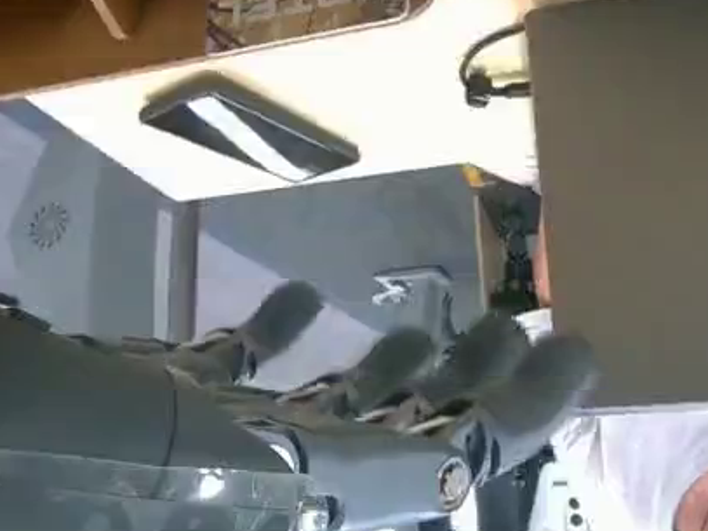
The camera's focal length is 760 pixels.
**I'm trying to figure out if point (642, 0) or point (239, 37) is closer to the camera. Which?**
Point (239, 37).

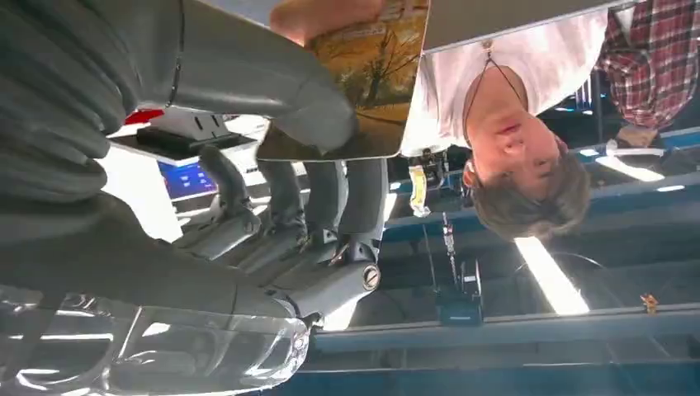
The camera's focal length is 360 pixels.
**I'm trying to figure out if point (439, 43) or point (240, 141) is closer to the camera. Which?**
Point (439, 43).

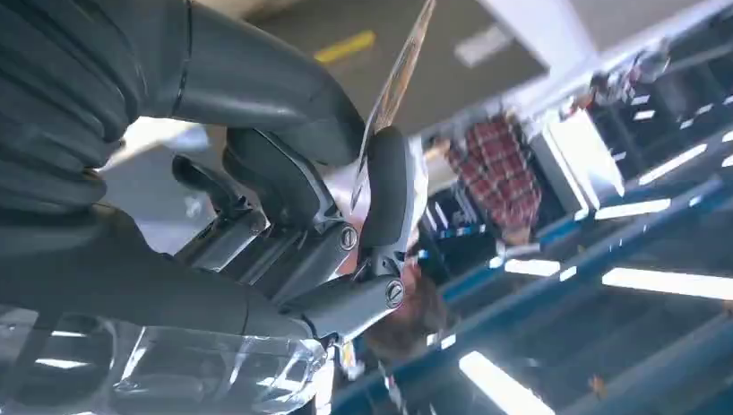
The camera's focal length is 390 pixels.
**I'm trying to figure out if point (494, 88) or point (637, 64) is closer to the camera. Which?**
Point (494, 88).

